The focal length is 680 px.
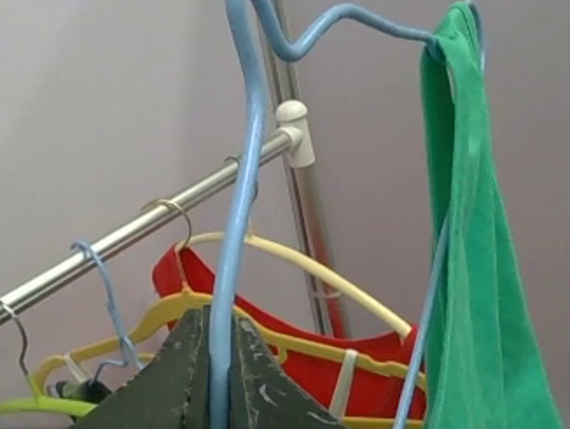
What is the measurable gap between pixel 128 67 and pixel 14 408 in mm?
463

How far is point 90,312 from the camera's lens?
792mm

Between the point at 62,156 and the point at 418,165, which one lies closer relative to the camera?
the point at 62,156

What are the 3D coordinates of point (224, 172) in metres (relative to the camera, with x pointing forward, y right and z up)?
(0.596, -0.053, 0.036)

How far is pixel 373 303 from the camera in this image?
22.24 inches

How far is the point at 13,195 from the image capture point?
70.1 centimetres

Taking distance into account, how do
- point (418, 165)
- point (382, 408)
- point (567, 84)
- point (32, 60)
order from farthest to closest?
point (418, 165) → point (567, 84) → point (32, 60) → point (382, 408)

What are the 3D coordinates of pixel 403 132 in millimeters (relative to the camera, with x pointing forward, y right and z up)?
(946, 159, 111)

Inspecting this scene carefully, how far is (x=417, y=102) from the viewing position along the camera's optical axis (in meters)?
0.914

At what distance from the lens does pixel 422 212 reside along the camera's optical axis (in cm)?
97.8

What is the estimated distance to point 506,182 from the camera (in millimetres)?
884

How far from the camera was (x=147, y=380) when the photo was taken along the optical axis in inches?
3.90

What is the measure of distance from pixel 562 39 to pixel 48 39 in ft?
1.831

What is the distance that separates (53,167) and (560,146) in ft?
1.914

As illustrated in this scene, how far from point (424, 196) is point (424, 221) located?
0.124 feet

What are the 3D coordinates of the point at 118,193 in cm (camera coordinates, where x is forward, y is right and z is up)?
(81.2, -20.2, 2.5)

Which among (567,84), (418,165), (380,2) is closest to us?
(567,84)

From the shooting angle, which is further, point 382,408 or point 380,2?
point 380,2

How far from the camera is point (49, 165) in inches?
28.88

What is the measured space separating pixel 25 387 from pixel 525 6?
0.696 metres

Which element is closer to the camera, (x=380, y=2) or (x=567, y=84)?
(x=567, y=84)

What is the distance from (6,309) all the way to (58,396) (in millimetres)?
227

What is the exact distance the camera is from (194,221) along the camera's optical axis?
922 mm
